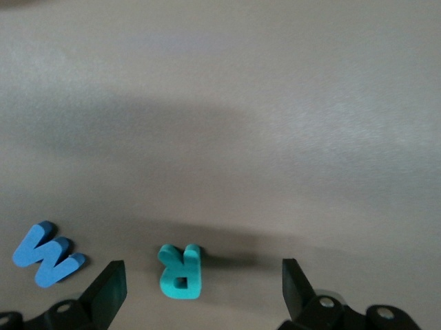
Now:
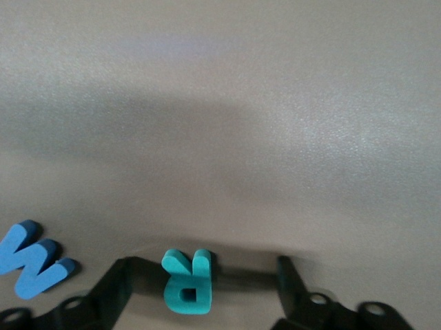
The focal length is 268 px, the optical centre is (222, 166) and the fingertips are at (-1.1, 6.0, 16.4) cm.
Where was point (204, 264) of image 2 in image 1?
[194, 256]
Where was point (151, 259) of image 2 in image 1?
[149, 251]
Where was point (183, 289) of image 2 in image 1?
[176, 277]
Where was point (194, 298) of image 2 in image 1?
[186, 285]
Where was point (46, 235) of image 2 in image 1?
[60, 233]
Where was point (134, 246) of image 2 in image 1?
[134, 242]
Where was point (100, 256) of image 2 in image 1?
[106, 251]
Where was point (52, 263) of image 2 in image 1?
[65, 257]
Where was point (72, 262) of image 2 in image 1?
[82, 256]
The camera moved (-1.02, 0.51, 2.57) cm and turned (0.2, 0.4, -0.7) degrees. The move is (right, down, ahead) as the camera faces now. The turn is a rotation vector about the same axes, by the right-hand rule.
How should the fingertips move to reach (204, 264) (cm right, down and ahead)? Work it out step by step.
Match in image 1: (194, 256)
Lens distortion: small
Without the rotation = (194, 256) rotated by (-0.2, -0.4, 0.7) degrees = (191, 257)
Parallax in x = 191 - 204 = -13 px
Pixels from centre = 191 - 222 = -31 px
Depth = (focal length · move right - pixels from centre · move ahead) / parallax = (268 · (-1.02) - (-31) · 2.57) / (-13) = (-273.36 - (-79.67)) / (-13) = -193.69 / (-13) = 14.9 cm
Right of the camera = (x - centre x) · depth / focal length = (204 - 222) · 14.9 / 268 = -1.0 cm
Down from the camera = (y - centre y) · depth / focal length = (264 - 166) · 14.9 / 268 = 5.4 cm
Offset = (right, down, depth) - fingertips = (-1.0, 5.4, 14.9) - (-1.1, 6.0, 16.4) = (0.1, -0.6, -1.5) cm
Between the fingers? yes
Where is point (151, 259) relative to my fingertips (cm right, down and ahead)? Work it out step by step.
Match in image 1: (149, 251)
Lens distortion: small
Without the rotation = (149, 251) rotated by (-0.2, -0.4, 0.7) degrees = (146, 251)
Parallax in y = 251 - 259 = -8 px, too small to triangulate
Depth by eye ≈ 14.8 cm
Right of the camera = (x - centre x) · depth / focal length = (151 - 222) · 14.8 / 268 = -3.9 cm
Down from the camera = (y - centre y) · depth / focal length = (259 - 166) · 14.8 / 268 = 5.1 cm
Offset = (right, down, depth) - fingertips = (-3.9, 5.1, 14.8) - (-1.1, 6.0, 16.4) = (-2.8, -0.9, -1.6) cm
Between the fingers? maybe
